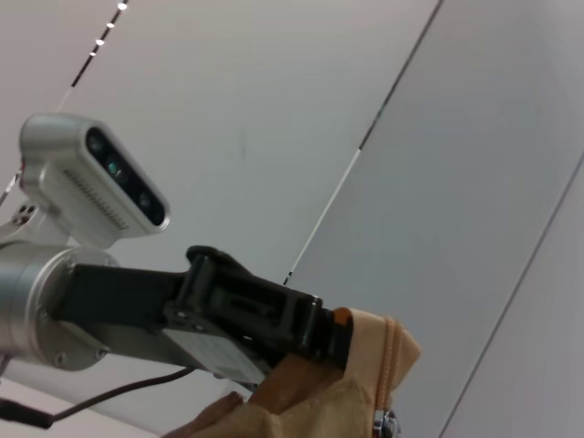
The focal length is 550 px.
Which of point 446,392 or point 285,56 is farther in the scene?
point 285,56

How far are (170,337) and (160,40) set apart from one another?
0.629 m

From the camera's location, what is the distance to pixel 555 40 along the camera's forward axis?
0.667 m

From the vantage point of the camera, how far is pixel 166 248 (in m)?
0.792

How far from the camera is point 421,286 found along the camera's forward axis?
2.170 ft

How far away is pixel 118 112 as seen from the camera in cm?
74.1

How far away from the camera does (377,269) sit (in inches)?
28.78

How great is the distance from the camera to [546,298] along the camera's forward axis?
0.533 metres

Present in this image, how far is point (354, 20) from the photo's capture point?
33.41 inches

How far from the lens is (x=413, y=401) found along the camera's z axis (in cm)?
59.7

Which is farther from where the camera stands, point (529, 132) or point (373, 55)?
point (373, 55)

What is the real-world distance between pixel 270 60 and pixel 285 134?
10.9cm

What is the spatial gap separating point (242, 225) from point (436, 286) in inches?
12.42

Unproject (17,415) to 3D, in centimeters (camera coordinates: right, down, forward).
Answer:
(-11.6, 8.1, 23.2)

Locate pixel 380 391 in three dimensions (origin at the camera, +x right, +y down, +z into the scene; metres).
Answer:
(0.027, 0.056, 0.183)

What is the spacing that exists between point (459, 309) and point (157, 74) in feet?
1.620

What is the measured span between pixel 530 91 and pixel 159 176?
0.491m

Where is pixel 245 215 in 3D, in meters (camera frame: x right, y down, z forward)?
(-0.080, -0.007, 0.830)

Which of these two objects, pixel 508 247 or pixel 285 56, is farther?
pixel 285 56

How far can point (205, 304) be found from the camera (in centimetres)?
18.4

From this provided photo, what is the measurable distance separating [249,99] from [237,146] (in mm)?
70

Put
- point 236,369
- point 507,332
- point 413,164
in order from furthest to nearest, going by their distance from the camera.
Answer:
point 413,164
point 507,332
point 236,369

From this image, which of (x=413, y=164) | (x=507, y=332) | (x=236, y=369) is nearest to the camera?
(x=236, y=369)
